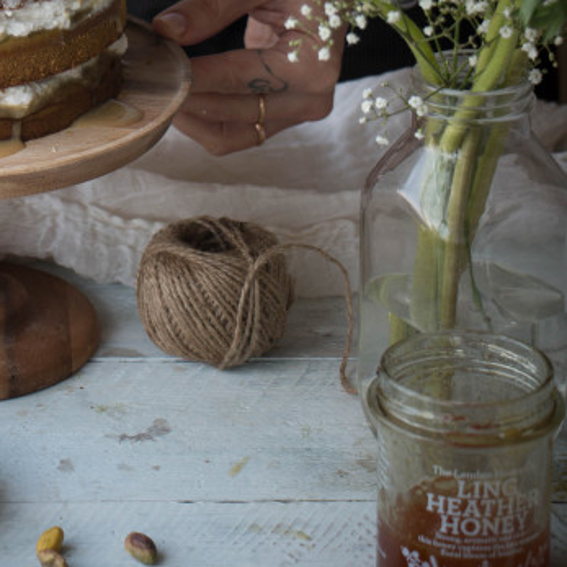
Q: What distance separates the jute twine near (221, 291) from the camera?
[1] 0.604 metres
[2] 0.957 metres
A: 2
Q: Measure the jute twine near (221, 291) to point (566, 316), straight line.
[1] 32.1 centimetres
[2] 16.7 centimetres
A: 2
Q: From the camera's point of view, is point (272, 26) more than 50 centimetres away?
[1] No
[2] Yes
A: 2
